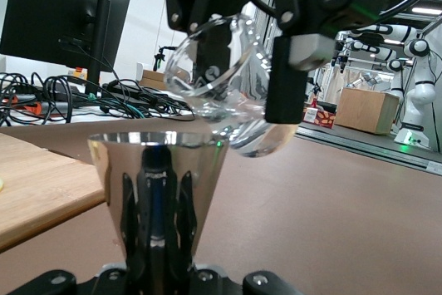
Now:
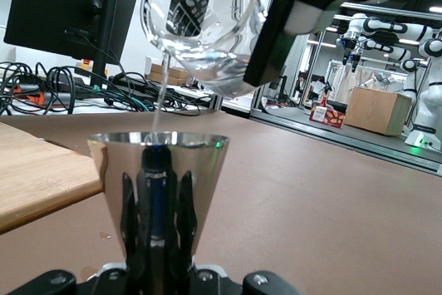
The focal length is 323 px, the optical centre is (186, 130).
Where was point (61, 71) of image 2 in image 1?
[58, 81]
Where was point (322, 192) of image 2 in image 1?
[320, 192]
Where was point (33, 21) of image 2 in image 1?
[27, 31]
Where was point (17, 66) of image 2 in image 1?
[12, 77]
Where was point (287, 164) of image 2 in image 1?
[284, 165]
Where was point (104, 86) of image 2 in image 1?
[98, 94]
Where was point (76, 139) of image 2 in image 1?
[78, 148]
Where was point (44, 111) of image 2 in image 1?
[42, 121]
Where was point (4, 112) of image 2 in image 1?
[4, 123]
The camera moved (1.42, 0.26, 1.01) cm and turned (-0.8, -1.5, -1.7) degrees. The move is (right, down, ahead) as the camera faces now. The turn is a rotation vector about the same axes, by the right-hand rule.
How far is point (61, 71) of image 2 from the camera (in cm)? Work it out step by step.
Same point in image 1: (58, 81)
Lens distortion: small
With the camera's turn undone = (58, 81) rotated by (0.8, 1.5, 1.7) degrees = (69, 73)
Shift in x = 69 - 61 = 8 px, too small to triangulate
Estimated depth: about 81.5 cm
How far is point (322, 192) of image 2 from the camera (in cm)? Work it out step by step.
Same point in image 1: (320, 192)
Lens distortion: small
With the camera's turn undone = (320, 192) rotated by (0.8, 1.5, 1.7) degrees = (328, 192)
Shift in x = 328 - 322 = 6 px, too small to triangulate
Estimated depth: about 56.7 cm
